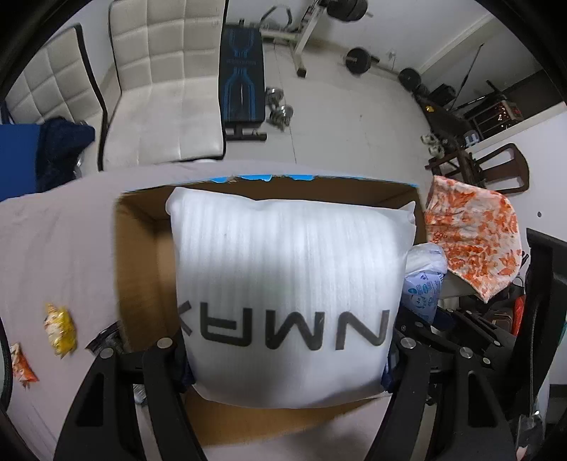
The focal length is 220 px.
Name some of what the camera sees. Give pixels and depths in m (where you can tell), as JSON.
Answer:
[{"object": "large white foam-wrapped package", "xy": [287, 284], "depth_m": 0.076}, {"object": "cloth-covered table", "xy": [53, 248]}, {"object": "dark packet", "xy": [105, 337]}, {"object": "open brown cardboard box", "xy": [142, 248], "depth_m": 0.191}, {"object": "small yellow snack packet", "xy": [60, 328]}]

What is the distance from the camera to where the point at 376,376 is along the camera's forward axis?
0.077 meters

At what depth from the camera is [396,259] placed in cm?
8.1

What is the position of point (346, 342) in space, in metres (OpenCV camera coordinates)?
(0.024, 0.040, 0.076)

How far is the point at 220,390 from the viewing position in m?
0.076

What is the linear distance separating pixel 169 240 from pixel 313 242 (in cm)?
22.6

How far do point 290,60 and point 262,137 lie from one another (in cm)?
90.3

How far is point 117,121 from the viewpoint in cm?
50.0

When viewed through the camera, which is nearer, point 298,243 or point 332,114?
point 298,243

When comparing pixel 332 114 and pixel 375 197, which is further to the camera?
pixel 332 114

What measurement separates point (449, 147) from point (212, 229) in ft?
8.101

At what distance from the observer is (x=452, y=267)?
71.3 centimetres

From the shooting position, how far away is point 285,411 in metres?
0.194

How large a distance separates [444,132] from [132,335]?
9.138 feet

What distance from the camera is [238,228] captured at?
0.255ft

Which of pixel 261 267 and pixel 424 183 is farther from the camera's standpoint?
pixel 424 183

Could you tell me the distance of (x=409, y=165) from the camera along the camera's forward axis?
4.886ft

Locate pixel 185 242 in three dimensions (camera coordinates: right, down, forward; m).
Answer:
(-0.037, 0.001, 0.076)
